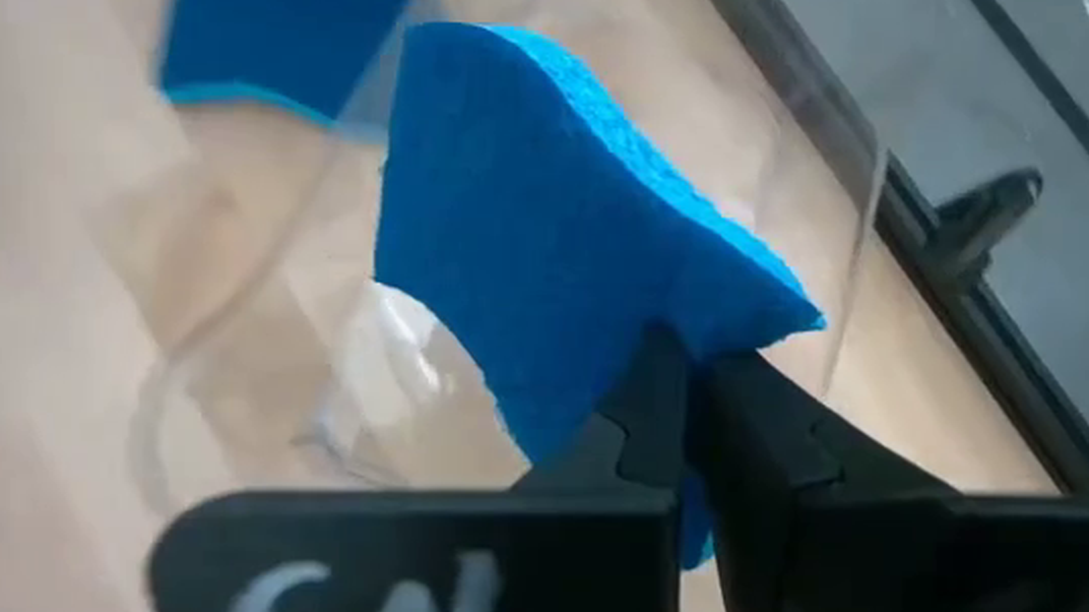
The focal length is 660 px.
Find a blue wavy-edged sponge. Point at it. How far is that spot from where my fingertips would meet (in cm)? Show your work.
Where the fingertips would meet: pixel (685, 367), depth ≈ 10.9 cm
Blue wavy-edged sponge: pixel (279, 27), depth ≈ 27.5 cm
Ahead = object depth − fingertip depth = 27.5 − 10.9 = 16.6 cm
Right of the fingertips ≈ -15.5 cm
Down from the fingertips ≈ -11.4 cm
Straight-line distance = √(ahead² + right² + down²) = √(16.6² + (-15.5)² + (-11.4)²) = 25.4 cm
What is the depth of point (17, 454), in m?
0.223
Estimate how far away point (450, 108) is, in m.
0.122
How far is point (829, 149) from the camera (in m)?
0.332
